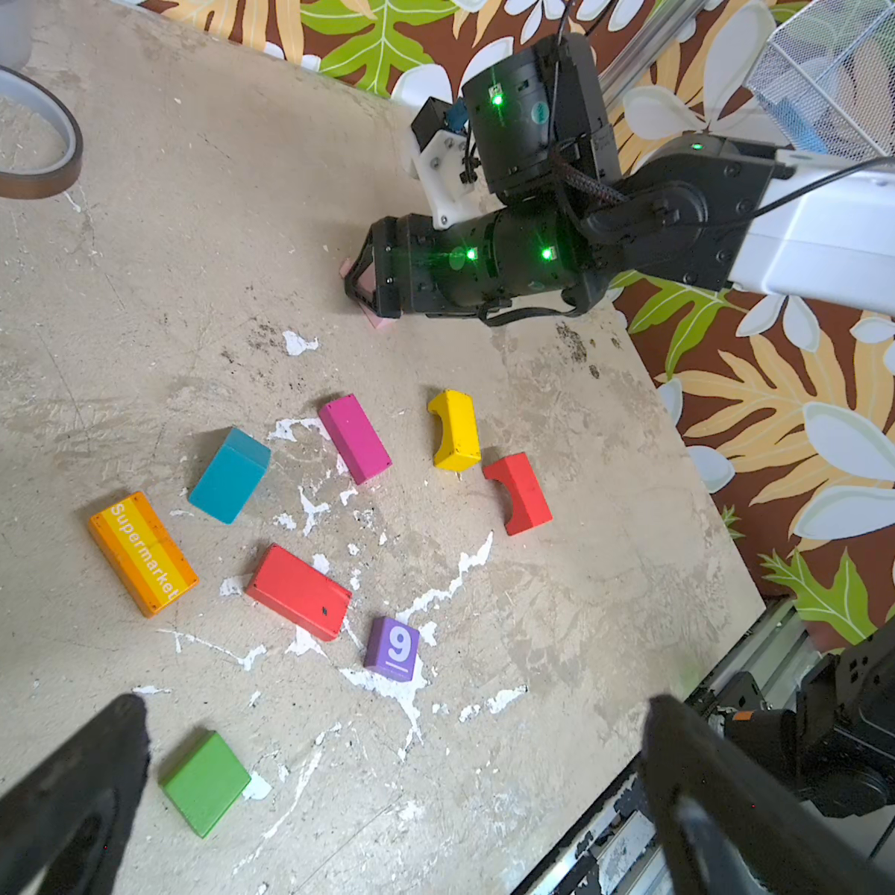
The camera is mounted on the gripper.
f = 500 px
**Question:** Estimate how far from the lens the yellow arch block at 460,452 is. (in cm)
**Answer:** 40.4

**Question:** how far the orange block at 127,529 from the purple cube at 391,660
(in cm)
**Answer:** 17.2

**Question:** Can u tell how long the orange block at 127,529 is
(in cm)
**Answer:** 5.6

